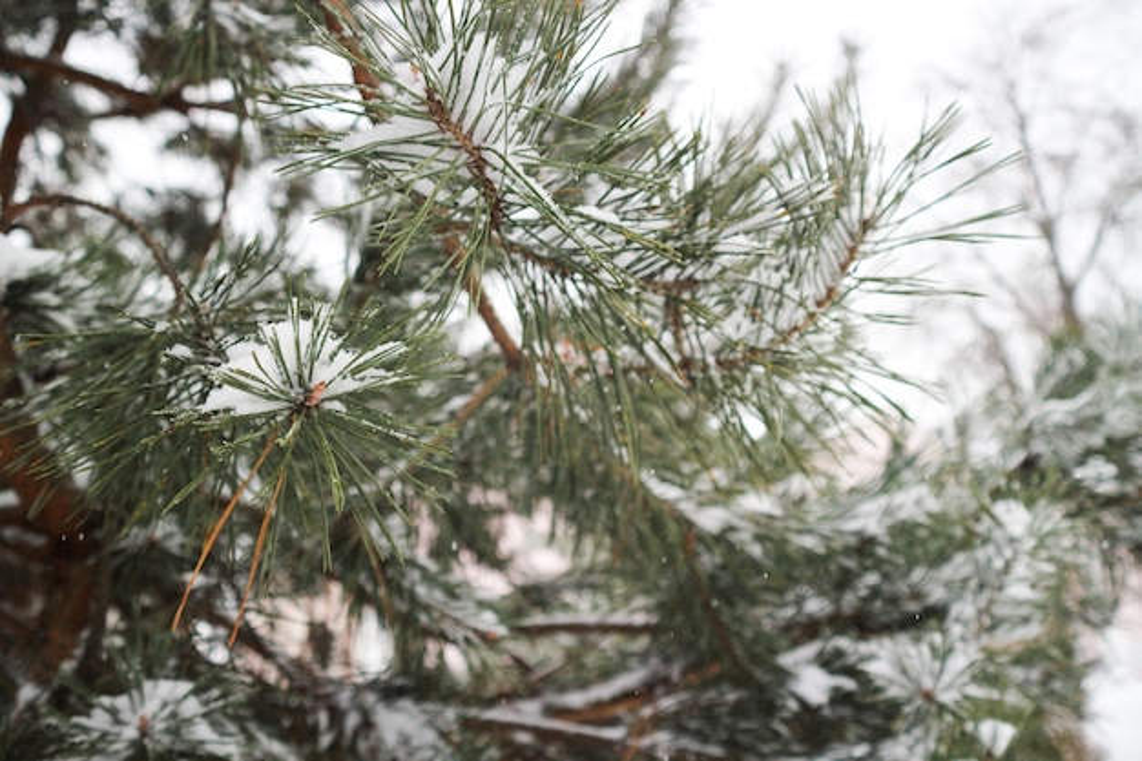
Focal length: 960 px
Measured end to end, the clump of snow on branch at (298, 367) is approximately seven centimetres.
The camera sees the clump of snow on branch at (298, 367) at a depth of thirty-two centimetres.
